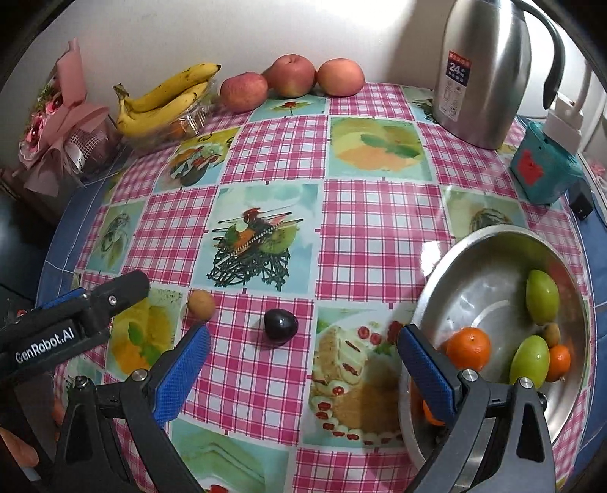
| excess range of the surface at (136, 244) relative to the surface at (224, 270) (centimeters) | 3.7 |
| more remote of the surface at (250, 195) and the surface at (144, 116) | surface at (144, 116) |
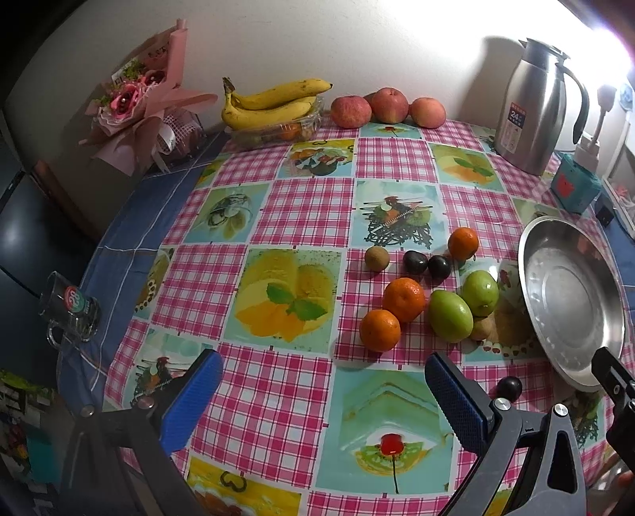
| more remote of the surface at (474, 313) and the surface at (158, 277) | surface at (158, 277) |
